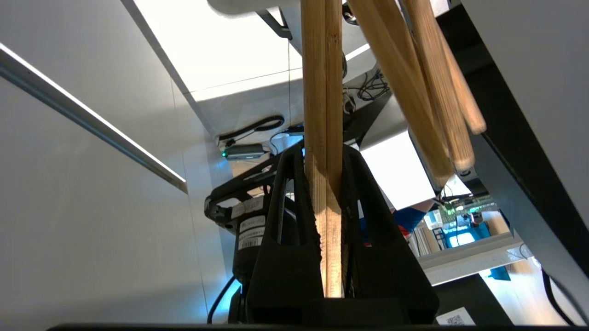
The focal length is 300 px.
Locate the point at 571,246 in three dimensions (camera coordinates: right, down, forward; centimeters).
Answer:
(15.5, 4.2, 16.3)

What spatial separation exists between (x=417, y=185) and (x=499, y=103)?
135 mm

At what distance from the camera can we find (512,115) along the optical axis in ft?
0.705

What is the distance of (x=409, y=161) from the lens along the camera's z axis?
0.994 ft

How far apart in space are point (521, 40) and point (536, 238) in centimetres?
15.3

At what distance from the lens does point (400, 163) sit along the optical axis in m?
0.305

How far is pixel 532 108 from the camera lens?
0.398 feet

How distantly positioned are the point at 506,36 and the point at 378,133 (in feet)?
0.495

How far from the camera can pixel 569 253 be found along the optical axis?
16.3 cm

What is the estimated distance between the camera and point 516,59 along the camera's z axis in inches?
5.04

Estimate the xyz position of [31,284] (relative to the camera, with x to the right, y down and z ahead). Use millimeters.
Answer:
(-217, 95, 247)

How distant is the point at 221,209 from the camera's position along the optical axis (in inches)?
15.26

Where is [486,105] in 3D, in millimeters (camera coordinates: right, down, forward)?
(151, -50, 229)

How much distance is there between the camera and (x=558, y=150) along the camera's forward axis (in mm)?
114

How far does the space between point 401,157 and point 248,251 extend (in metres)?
0.194

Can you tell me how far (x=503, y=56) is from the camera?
13.0 cm
